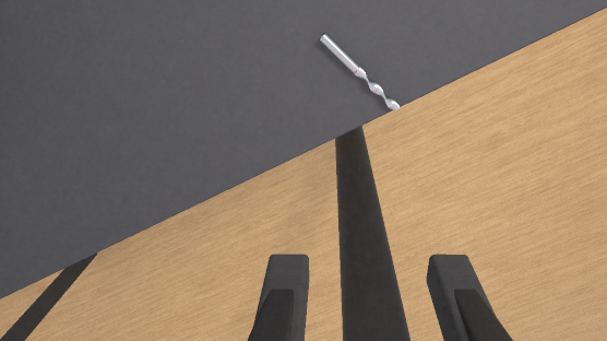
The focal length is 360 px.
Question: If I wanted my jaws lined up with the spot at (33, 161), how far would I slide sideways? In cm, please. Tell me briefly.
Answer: Roughly 27.8 centimetres left.

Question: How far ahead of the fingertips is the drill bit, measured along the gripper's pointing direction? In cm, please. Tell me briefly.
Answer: Approximately 20.7 centimetres.

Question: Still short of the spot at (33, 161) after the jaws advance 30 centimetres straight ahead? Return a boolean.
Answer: false

